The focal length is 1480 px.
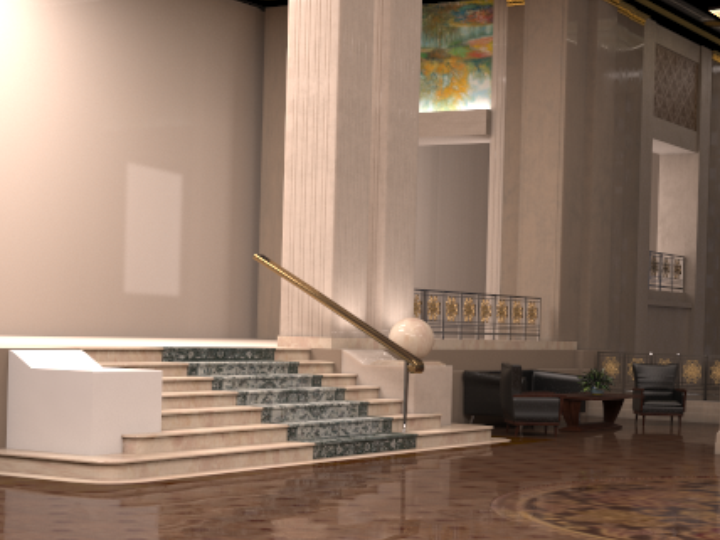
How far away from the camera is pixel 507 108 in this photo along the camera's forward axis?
2272cm

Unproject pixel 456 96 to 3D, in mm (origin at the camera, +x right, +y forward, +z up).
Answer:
(1526, 23294, 2700)

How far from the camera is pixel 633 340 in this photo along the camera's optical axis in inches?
927

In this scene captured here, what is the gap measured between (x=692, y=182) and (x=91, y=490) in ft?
57.2

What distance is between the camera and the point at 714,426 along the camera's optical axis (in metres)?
19.8

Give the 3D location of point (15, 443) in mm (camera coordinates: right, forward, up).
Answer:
(-2788, 12263, -1418)

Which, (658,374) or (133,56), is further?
(133,56)

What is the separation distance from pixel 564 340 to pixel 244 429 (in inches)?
363

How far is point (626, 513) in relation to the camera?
9.99 metres

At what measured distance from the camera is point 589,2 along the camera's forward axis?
2204cm

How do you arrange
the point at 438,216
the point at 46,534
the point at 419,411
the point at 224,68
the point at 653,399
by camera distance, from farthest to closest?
1. the point at 438,216
2. the point at 224,68
3. the point at 653,399
4. the point at 419,411
5. the point at 46,534

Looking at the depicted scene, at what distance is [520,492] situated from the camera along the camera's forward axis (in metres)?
11.2

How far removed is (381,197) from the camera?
57.3ft

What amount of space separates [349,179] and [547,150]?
5.56 meters

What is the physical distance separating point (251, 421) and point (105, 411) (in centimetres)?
210

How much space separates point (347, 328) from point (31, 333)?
5.70 meters

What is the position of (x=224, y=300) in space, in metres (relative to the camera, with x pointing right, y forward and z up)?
(-2.15, 23.93, -0.50)

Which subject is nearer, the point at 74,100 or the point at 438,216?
the point at 74,100

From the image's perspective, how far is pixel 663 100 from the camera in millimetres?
24726

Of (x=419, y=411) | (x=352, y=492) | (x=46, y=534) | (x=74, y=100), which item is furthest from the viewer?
(x=74, y=100)

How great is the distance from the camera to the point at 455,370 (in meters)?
18.7

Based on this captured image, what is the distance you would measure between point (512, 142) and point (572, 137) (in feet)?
4.21
